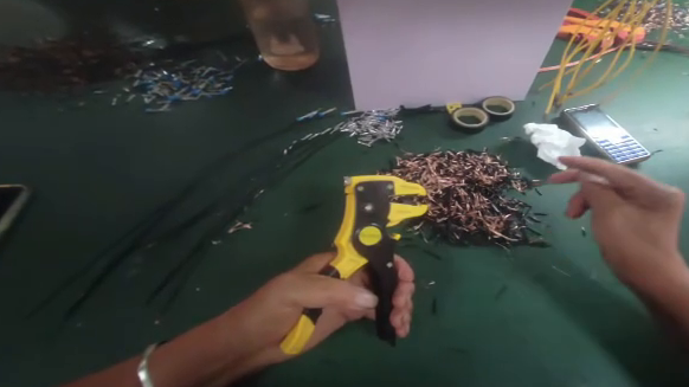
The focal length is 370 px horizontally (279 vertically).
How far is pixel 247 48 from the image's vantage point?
596mm

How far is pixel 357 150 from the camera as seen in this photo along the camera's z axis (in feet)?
1.482

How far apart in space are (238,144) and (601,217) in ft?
1.310

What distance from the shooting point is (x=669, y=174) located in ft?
1.249

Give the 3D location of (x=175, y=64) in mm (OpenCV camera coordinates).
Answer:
(-231, -246, 587)

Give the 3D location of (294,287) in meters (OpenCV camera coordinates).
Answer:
(-0.028, 0.079, 0.266)

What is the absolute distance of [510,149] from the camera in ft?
1.389

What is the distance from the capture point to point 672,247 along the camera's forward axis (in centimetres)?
22.2

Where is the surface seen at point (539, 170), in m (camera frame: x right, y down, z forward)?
(0.228, -0.034, 0.399)

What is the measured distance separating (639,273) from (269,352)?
0.264m

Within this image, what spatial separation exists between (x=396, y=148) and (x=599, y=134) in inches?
10.09

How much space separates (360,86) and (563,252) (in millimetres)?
335

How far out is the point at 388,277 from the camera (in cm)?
30.1

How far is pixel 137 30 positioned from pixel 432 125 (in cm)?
51.5

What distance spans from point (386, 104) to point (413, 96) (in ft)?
0.128

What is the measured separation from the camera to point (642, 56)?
0.502m

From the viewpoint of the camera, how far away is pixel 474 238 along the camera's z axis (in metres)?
0.366

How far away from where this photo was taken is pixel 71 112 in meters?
0.538
